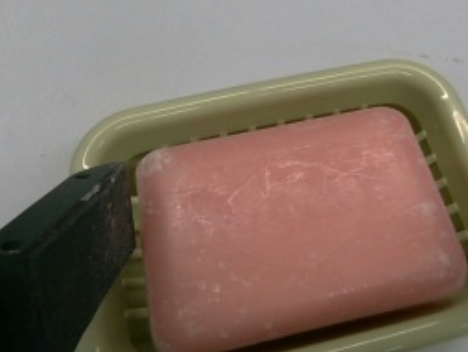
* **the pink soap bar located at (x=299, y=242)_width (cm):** 5.0
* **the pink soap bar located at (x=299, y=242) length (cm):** 7.4
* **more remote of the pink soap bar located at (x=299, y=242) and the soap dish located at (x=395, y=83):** soap dish
